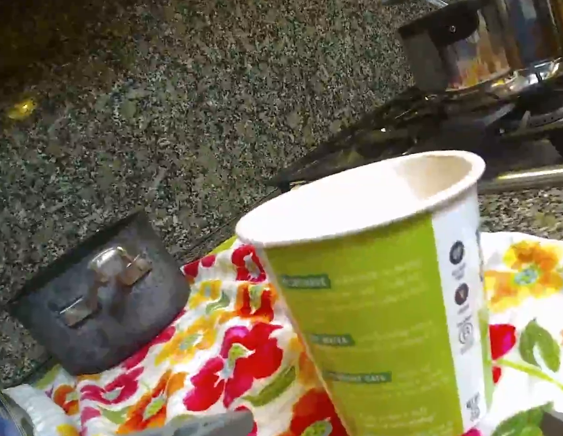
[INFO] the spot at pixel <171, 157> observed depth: 0.67 metres
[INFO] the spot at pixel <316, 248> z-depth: 0.12 metres
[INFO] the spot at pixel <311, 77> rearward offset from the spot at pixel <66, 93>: 0.21 metres
